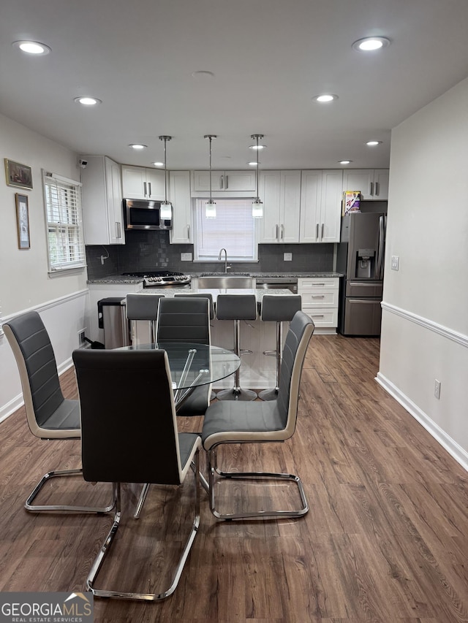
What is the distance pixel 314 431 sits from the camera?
319cm

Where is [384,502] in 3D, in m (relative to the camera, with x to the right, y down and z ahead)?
(0.82, 1.04, 2.30)

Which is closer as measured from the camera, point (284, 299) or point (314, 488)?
point (314, 488)

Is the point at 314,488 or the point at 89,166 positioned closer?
the point at 314,488

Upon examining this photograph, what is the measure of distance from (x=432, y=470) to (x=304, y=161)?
4183 millimetres

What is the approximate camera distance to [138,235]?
21.5 feet

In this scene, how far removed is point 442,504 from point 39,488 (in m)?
2.24

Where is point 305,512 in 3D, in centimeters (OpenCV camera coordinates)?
(37, 104, 220)

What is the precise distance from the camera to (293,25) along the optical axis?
6.56 feet

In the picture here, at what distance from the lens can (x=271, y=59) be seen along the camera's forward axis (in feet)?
7.80

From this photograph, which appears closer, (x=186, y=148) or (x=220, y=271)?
(x=186, y=148)

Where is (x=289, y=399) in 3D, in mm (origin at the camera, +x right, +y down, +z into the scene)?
(278, 435, 2102)

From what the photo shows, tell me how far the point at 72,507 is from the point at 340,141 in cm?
400

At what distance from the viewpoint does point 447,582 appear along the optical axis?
1.76 metres

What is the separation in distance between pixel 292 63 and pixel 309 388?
2774 mm

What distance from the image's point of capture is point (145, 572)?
1823 millimetres

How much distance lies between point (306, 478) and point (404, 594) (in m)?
0.90

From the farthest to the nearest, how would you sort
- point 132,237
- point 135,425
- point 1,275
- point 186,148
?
point 132,237 > point 186,148 > point 1,275 > point 135,425

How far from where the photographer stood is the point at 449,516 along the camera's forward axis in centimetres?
219

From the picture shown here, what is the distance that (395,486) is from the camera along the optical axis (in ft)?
8.07

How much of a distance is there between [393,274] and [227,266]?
3225 mm

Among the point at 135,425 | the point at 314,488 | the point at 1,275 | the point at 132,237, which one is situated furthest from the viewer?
the point at 132,237

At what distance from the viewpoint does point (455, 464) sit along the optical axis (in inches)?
106
